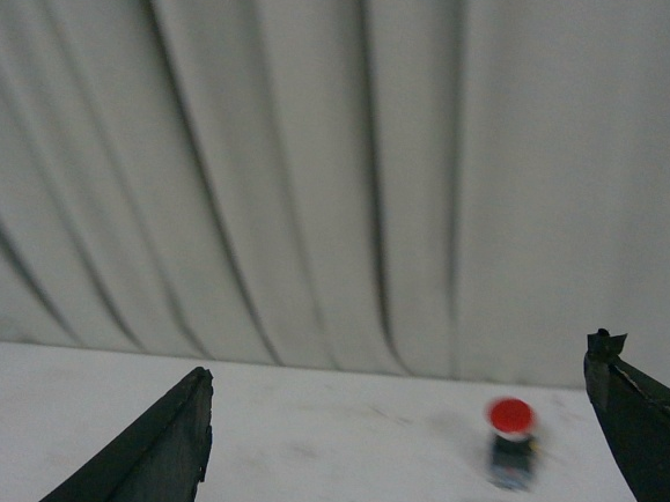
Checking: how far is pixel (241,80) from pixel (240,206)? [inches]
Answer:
4.8 inches
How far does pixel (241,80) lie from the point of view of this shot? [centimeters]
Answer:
40.0 centimeters
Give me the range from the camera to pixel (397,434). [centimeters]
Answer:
46.0 centimeters
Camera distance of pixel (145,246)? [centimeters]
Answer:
53.5 centimeters
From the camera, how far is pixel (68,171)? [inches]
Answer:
19.9 inches
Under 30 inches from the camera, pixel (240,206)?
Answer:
Yes
